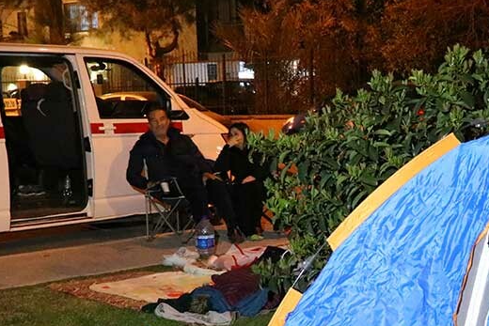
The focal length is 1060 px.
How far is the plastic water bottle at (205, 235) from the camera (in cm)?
1016.4
